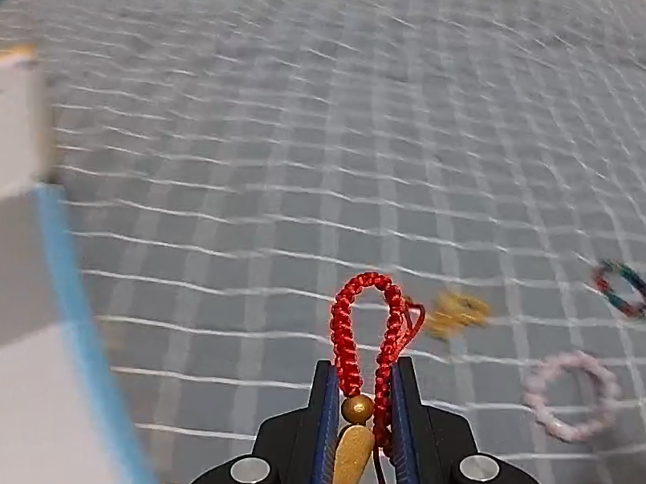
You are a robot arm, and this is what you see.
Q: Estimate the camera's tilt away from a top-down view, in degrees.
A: 43 deg.
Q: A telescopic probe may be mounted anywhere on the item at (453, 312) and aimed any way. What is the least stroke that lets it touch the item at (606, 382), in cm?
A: 5.5 cm.
